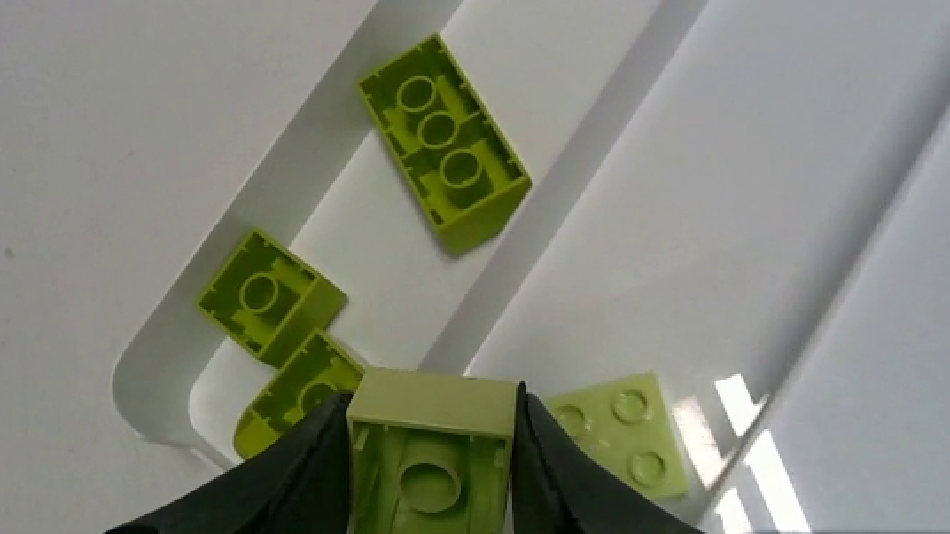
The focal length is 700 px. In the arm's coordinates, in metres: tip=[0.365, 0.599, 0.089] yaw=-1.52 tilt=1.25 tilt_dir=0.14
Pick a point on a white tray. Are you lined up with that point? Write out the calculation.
White tray: at (720, 78)
Going straight down, the gripper lands at: (433, 410)
Error right in the image: about 0.076 m
Error up in the image: about 0.114 m
Image right, in the arm's axes = (cos(yaw), sin(yaw)) = (cos(-1.52), sin(-1.52)) = (0.051, -0.999)
Image up, in the arm's axes = (-sin(yaw), cos(yaw)) = (0.999, 0.051)
Move = error right * image right + error up * image up = 0.076 * (0.051, -0.999) + 0.114 * (0.999, 0.051) = (0.118, -0.070) m
Goal = tip + move = (0.365, 0.599) + (0.118, -0.070) = (0.483, 0.529) m
Length of the move = sqrt(0.118^2 + (-0.070)^2) = 0.137 m
Lined up (within 0.02 m)? 0.137 >= 0.02, so no
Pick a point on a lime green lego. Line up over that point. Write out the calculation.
Lime green lego: at (468, 180)
Going straight down, the gripper lands at: (433, 410)
Error right in the image: about -0.003 m
Error up in the image: about 0.084 m
Image right, in the arm's axes = (cos(yaw), sin(yaw)) = (cos(-1.52), sin(-1.52)) = (0.051, -0.999)
Image up, in the arm's axes = (-sin(yaw), cos(yaw)) = (0.999, 0.051)
Move = error right * image right + error up * image up = -0.003 * (0.051, -0.999) + 0.084 * (0.999, 0.051) = (0.084, 0.007) m
Goal = tip + move = (0.365, 0.599) + (0.084, 0.007) = (0.449, 0.606) m
Length of the move = sqrt(0.084^2 + 0.007^2) = 0.084 m
Already lined up (within 0.02 m)? 0.084 >= 0.02, so no
